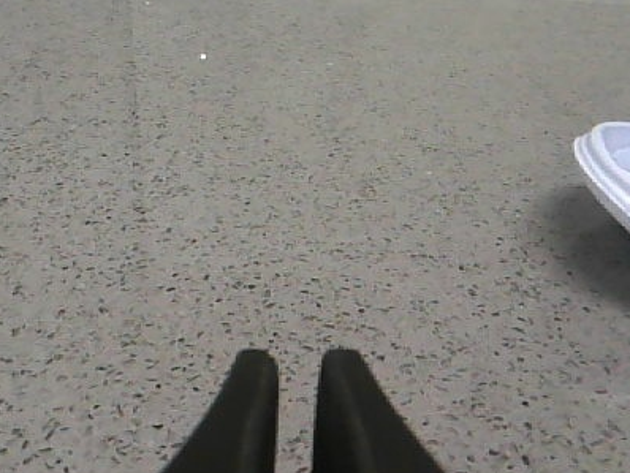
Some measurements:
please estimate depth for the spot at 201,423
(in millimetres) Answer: 91
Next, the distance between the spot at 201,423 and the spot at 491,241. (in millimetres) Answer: 214
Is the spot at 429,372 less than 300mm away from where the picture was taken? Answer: Yep.
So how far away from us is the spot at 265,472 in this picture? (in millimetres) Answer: 83
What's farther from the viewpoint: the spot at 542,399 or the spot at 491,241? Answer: spot at 491,241
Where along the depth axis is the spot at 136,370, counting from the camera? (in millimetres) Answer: 216
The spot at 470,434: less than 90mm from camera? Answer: Nope.
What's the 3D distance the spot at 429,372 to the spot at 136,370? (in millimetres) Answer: 82
